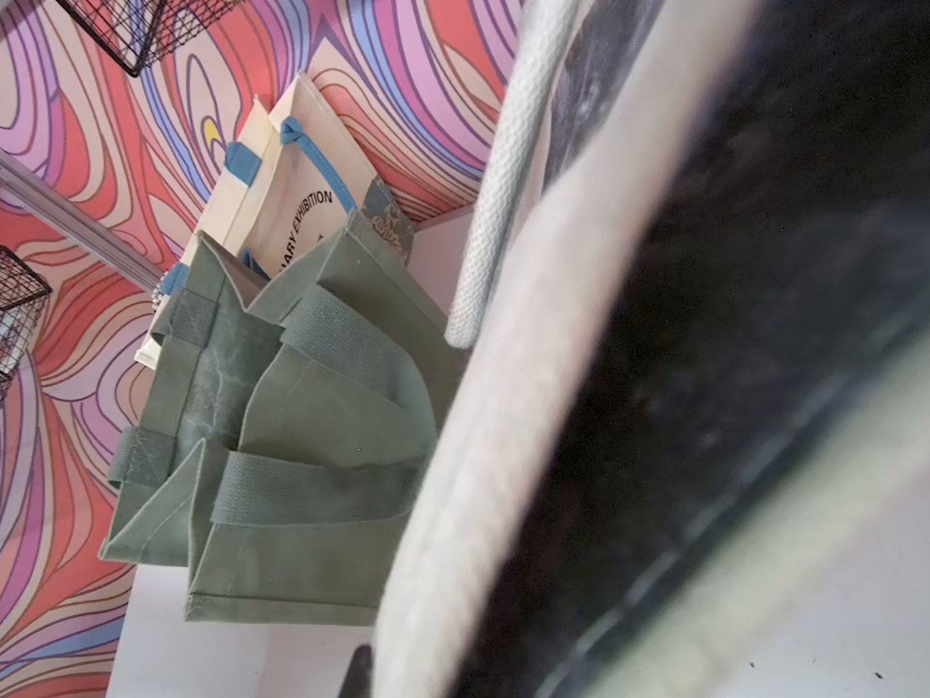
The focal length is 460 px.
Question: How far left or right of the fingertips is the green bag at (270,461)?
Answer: left by 82 millimetres

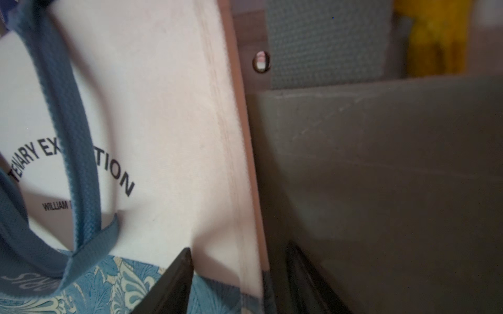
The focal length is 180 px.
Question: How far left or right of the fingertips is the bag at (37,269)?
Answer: left by 145 millimetres

